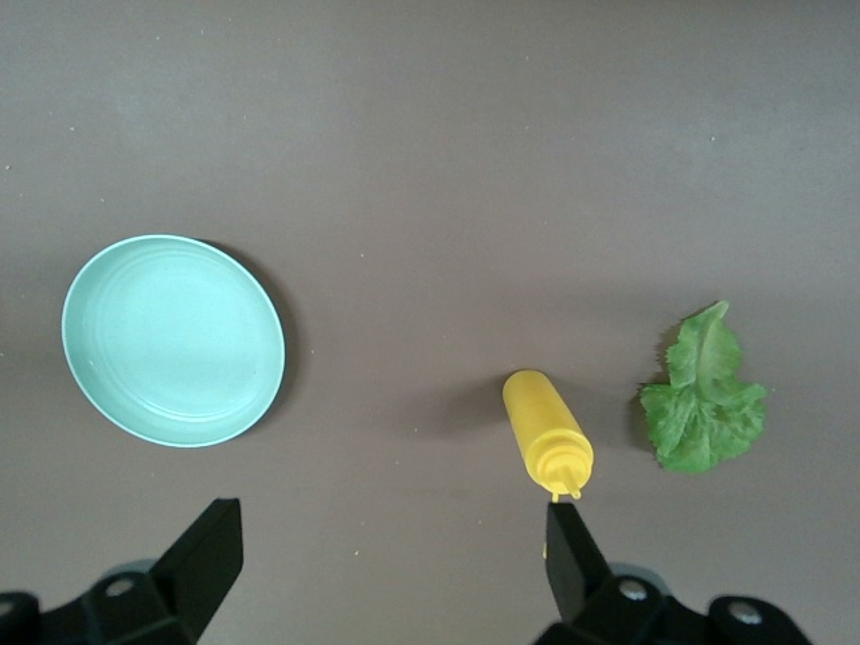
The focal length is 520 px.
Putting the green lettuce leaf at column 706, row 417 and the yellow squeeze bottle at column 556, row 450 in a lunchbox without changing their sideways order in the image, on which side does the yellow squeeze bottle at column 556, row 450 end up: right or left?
left
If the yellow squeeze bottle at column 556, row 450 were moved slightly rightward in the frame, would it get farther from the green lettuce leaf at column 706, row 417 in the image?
no
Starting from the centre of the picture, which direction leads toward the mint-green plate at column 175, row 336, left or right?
left
